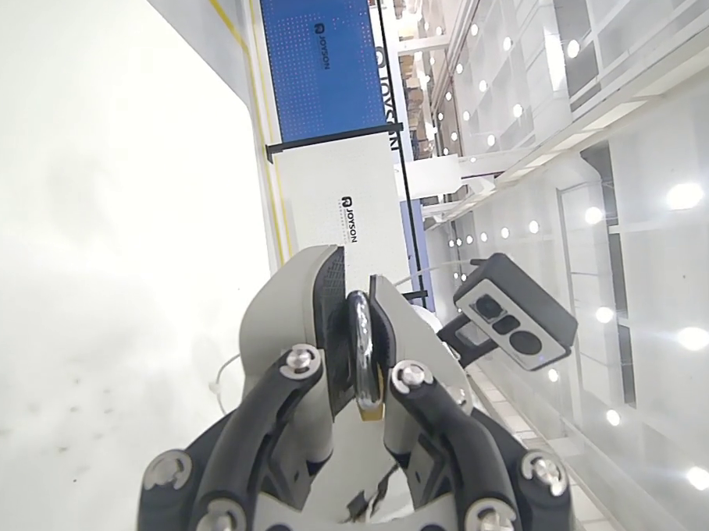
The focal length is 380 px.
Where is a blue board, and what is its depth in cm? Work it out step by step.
Position in the image: (317, 18)
Endpoints: (269, 56), (374, 39)
Size in pixels = √((374 - 269)² + (56 - 39)²) = 106 px
Physical size ≈ 83.1 cm
Distance from the camera = focal length × physical size / size in pixels = 380 × 83.1 / 106 = 297.9 cm
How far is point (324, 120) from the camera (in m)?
2.941
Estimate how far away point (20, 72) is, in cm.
21.1
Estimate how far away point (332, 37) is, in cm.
281.9
